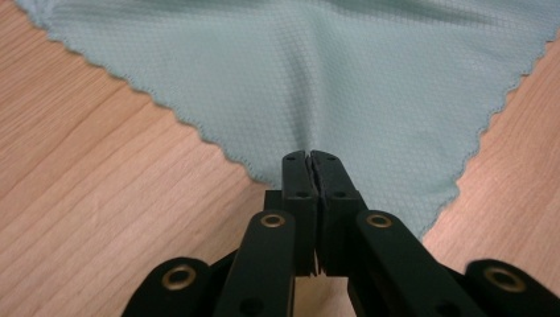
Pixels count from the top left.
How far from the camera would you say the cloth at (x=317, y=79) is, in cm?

I'd estimate 13.7 cm.

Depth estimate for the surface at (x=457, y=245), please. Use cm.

11.3 cm.

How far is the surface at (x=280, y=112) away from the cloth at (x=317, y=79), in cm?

Somewhere around 2.5 cm.

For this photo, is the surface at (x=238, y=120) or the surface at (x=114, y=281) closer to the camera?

It looks like the surface at (x=114, y=281) is nearer.

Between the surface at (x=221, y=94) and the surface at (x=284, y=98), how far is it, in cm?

Around 2.9 cm.

